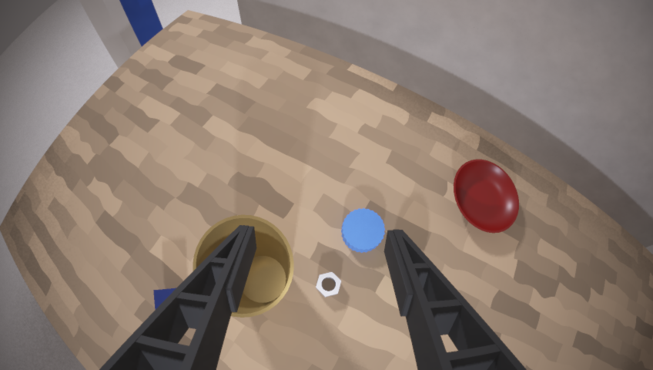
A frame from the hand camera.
How far away from the viewer does the bowl @ (486, 196) sit? A rough figure will do.
=> 387 mm.
Between the spot at pixel (416, 108) and the bowl @ (486, 196), how far is it? A rough figure will do.
=> 176 mm.
In this picture, how far from the camera is the nut @ (331, 277)? A rough figure will do.
=> 327 mm.
What is the distance between the camera and the cup @ (263, 265)? A rough figure will do.
=> 338 mm.
How far would I have to move to get from the cap @ (363, 230) to the nut @ (331, 277) in a straight line? A rough figure will do.
=> 67 mm.
How far does the spot at pixel (120, 60) lie from the point of view of this shot? A rough figure will do.
=> 1114 mm.
